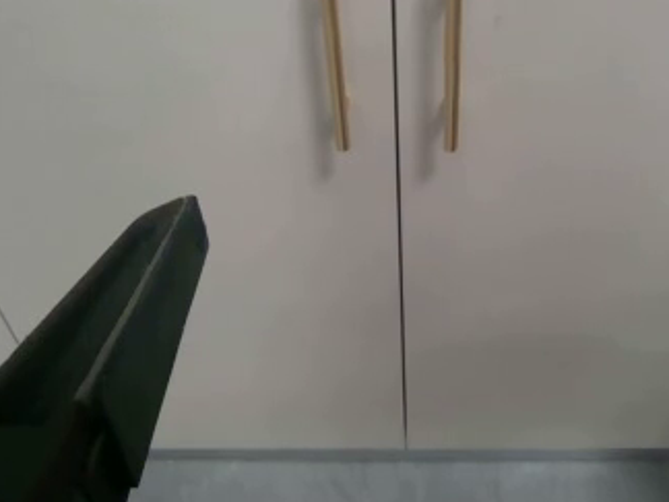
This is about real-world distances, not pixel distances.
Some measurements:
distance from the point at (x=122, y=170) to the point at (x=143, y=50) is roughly 105mm
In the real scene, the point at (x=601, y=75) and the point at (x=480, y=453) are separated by 548mm, point to point.
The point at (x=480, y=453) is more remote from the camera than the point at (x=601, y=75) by 397mm.
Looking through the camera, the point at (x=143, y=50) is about 458mm away.
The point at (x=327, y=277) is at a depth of 590mm.
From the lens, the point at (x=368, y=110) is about 474mm away.
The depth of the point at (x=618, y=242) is 546mm.
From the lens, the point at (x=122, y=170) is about 527mm away.
